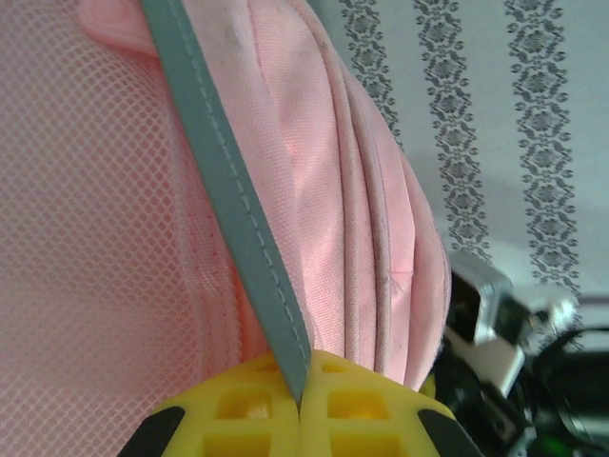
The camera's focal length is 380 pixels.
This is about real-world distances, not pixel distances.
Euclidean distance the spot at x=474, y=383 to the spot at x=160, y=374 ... 208 millimetres
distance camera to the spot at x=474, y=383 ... 230 millimetres
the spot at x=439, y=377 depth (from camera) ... 232 millimetres
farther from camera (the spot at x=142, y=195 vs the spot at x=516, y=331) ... the spot at x=516, y=331
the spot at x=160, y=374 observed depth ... 89 millimetres
